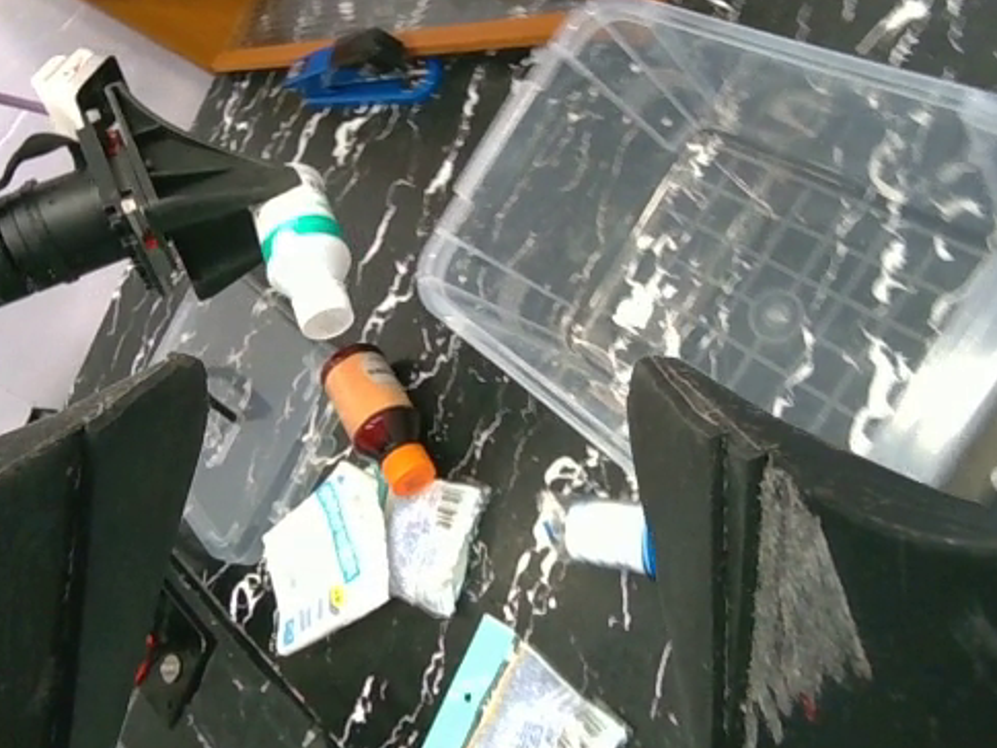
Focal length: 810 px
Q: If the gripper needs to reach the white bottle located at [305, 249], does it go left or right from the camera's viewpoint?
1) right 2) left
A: 2)
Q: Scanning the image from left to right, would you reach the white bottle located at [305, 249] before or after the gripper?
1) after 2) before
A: 2)
